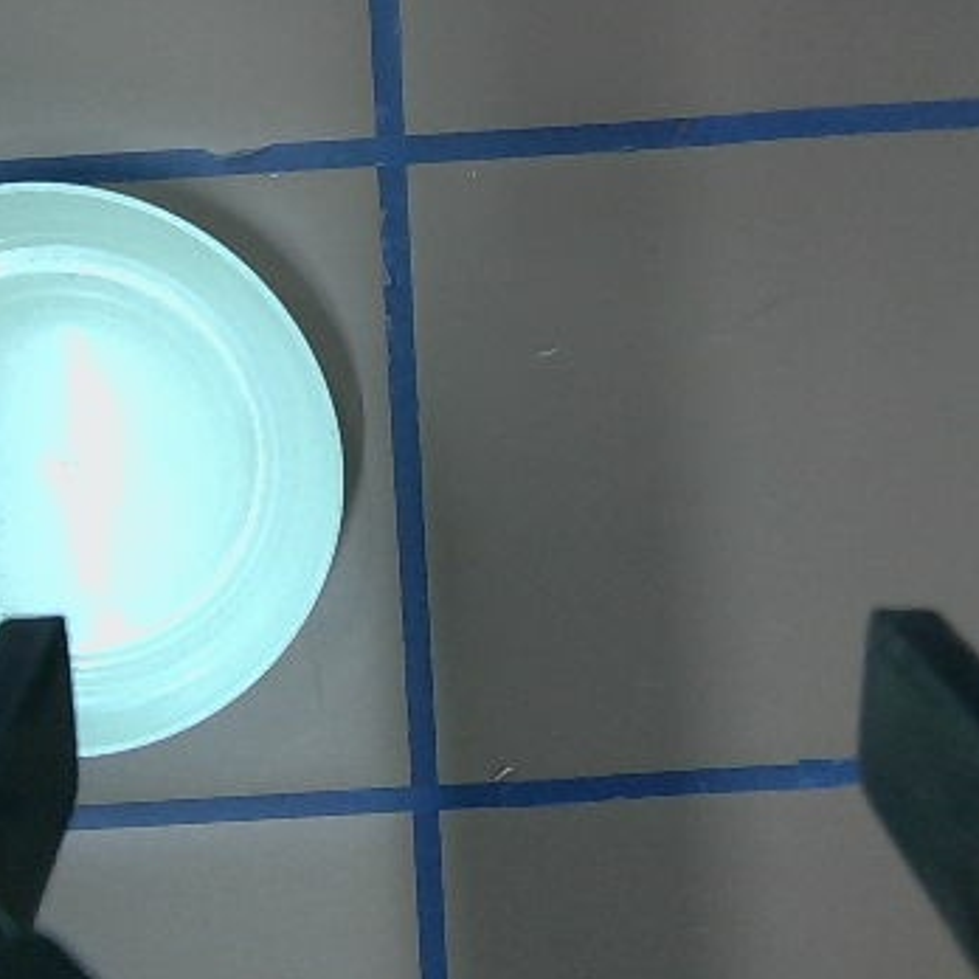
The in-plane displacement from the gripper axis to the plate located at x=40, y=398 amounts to 13.3 cm left and 4.9 cm down.
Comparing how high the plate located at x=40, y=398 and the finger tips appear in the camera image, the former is higher.
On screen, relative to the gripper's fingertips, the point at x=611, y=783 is lower.
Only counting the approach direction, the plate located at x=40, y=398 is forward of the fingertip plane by 29.3 cm.
